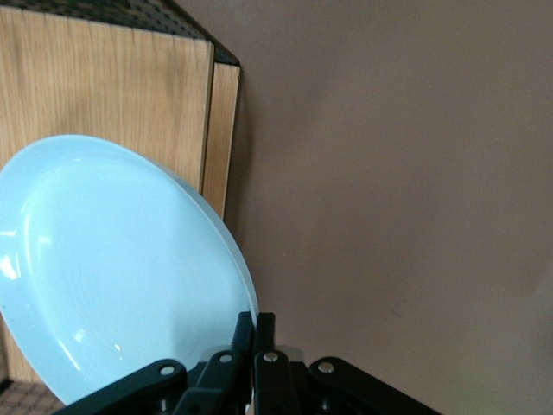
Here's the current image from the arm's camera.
Input: From this vantage point, how far off is the point at 285,252? (in cm) Round it. Return JSON.
Output: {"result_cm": 42}
Input: For this image, determine the depth of the plate near 113,268. (in cm) Round it. Return JSON.
Output: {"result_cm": 18}
Input: Where along the depth axis is the point at 163,395, counting from the camera? (in cm) Round it. Return JSON.
Output: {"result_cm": 10}
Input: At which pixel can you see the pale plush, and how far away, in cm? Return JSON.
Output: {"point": null, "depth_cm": null}
